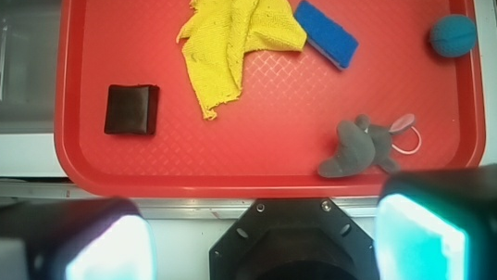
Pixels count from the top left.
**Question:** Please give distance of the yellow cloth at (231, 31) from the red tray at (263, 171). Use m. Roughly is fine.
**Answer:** ~0.13 meters

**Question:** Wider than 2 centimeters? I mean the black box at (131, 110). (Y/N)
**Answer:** Y

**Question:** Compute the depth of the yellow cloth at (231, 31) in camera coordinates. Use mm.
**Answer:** ~277 millimeters

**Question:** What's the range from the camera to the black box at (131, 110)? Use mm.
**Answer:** ~267 millimeters

